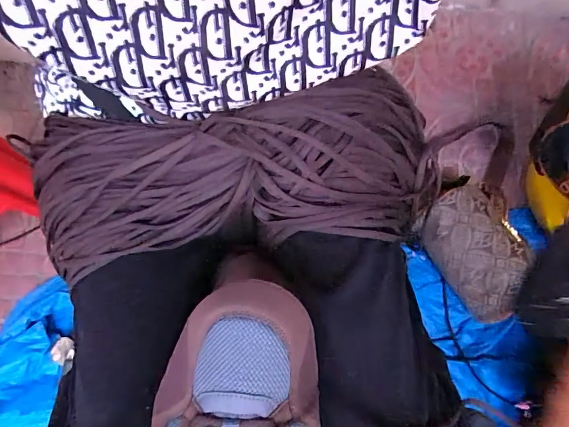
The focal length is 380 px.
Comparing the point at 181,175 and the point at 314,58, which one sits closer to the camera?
the point at 314,58

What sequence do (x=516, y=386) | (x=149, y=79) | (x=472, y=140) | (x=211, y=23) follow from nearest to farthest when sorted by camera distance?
(x=211, y=23) → (x=149, y=79) → (x=516, y=386) → (x=472, y=140)

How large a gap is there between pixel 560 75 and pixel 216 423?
921mm

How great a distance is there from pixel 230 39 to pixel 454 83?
2.366 ft

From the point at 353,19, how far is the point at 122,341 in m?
0.309

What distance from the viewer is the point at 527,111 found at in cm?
78.8

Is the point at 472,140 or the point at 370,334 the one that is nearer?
the point at 370,334

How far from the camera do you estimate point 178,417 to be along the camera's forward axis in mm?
251

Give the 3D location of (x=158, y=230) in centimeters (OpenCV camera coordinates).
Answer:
(-10.7, 1.4, 32.7)

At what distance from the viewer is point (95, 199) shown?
1.051 feet

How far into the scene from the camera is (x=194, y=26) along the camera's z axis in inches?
9.32

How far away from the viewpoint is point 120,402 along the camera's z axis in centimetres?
31.4

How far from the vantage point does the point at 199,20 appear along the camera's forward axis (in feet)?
0.770

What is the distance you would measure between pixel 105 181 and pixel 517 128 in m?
0.788

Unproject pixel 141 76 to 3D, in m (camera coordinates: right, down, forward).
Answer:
(-0.095, -0.091, 0.256)

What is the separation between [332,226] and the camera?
32.7 centimetres

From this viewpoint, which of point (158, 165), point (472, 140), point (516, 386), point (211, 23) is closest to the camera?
point (211, 23)

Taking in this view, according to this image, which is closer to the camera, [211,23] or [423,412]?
[211,23]

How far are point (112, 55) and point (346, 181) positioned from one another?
18.9cm

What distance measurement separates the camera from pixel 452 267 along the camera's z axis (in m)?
0.624

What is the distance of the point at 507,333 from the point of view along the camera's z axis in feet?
2.126

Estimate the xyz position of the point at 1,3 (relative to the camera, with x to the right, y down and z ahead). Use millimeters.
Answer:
(-153, -113, 207)

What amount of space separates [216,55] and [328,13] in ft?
0.252
